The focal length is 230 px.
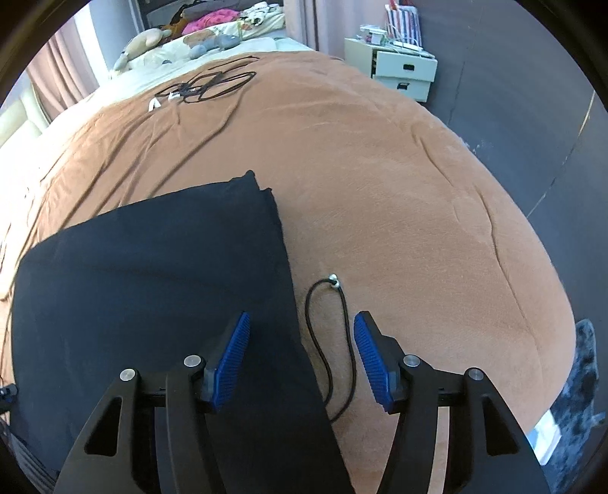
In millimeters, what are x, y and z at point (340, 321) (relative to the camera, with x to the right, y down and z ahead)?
(24, 42, 160)

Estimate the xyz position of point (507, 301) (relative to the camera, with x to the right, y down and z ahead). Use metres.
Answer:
(0.173, 0.036, 0.151)

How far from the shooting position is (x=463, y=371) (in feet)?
0.423

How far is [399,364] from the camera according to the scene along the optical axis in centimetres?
7.4

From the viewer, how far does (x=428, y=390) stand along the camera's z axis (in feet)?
0.194

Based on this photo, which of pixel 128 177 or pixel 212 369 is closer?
pixel 212 369

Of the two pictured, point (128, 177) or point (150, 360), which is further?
point (128, 177)

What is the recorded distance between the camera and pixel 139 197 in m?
0.233

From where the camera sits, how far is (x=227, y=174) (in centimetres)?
23.7

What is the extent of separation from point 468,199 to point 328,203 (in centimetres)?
16.5

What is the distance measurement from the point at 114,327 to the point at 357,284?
0.622 ft

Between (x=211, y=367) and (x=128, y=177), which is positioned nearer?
(x=211, y=367)

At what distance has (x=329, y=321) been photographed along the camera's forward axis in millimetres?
160

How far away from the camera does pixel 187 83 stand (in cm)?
44.6

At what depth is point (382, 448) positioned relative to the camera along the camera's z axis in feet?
0.361

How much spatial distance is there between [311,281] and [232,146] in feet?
0.641

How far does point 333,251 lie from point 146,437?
6.79 inches

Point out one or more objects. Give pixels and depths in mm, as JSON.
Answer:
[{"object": "brown blanket", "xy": [399, 198], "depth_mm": 216}, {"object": "thin black drawstring", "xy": [331, 342], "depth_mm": 152}]
